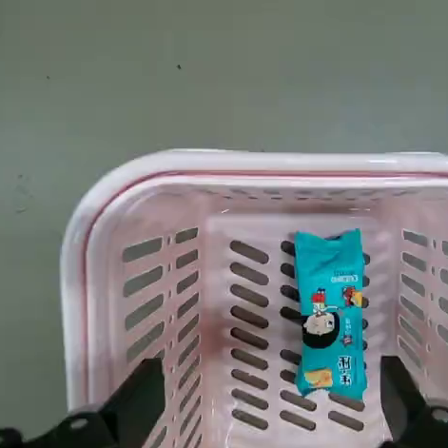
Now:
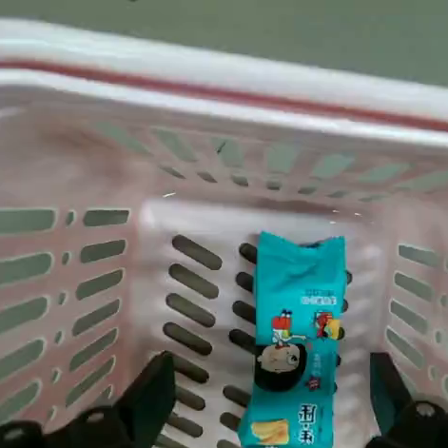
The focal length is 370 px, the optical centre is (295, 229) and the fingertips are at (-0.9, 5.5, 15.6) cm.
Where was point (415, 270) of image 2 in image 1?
[414, 249]
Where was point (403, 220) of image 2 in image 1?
[403, 212]
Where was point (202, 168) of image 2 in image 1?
[250, 195]
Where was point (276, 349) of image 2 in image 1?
[316, 317]
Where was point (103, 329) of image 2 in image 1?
[192, 314]
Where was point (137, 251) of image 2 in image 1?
[206, 256]
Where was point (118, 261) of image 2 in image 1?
[195, 264]
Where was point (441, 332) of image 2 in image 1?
[433, 293]
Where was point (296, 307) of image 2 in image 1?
[328, 285]
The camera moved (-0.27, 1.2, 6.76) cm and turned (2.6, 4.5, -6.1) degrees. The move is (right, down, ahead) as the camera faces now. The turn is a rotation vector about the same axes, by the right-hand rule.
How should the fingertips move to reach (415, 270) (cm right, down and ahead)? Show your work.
Same point in image 1: (414, 249)
Lens distortion: small
Without the rotation = (414, 249) rotated by (-2.6, -4.5, 6.1) degrees = (380, 276)
Parallax in x = 380 − 415 = -35 px
Pixels from centre = 380 − 295 = 85 px
Depth = (focal length × move right − pixels from centre × move ahead) ÷ parallax = (370 × (-0.27) − 85 × 6.76) ÷ (-35) = (-99.9 − 574.6) ÷ (-35) = -674.5 ÷ (-35) = 19.3 cm
Right of the camera = (x − centre x) × depth ÷ focal length = (415 − 295) × 19.3 ÷ 370 = 6.3 cm
Down from the camera = (y − centre y) × depth ÷ focal length = (270 − 229) × 19.3 ÷ 370 = 2.1 cm
From the fingertips = (right, down, depth) − fingertips = (6.3, 2.1, 19.3) − (-0.9, 5.5, 15.6) = (7.2, -3.4, 3.7) cm
Is that point where the fingertips would close? no
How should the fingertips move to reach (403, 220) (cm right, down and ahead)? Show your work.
Same point in image 1: (403, 212)
Lens distortion: small
Without the rotation = (403, 212) rotated by (-2.6, -4.5, 6.1) degrees = (372, 239)
Parallax in x = 372 − 403 = -31 px
Pixels from centre = 372 − 295 = 77 px
Depth = (focal length × move right − pixels from centre × move ahead) ÷ parallax = (370 × (-0.27) − 77 × 6.76) ÷ (-31) = (-99.9 − 520.52) ÷ (-31) = -620.42 ÷ (-31) = 20.0 cm
Right of the camera = (x − centre x) × depth ÷ focal length = (403 − 295) × 20.0 ÷ 370 = 5.8 cm
Down from the camera = (y − centre y) × depth ÷ focal length = (220 − 229) × 20.0 ÷ 370 = -0.5 cm
From the fingertips = (right, down, depth) − fingertips = (5.8, -0.5, 20.0) − (-0.9, 5.5, 15.6) = (6.7, -6.0, 4.4) cm
Is that point where the fingertips would close? no
